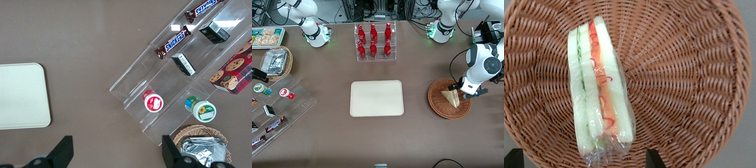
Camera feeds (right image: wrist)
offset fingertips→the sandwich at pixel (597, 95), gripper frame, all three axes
Right 0.3 inches, up 1.6 inches, forward 1.2 inches
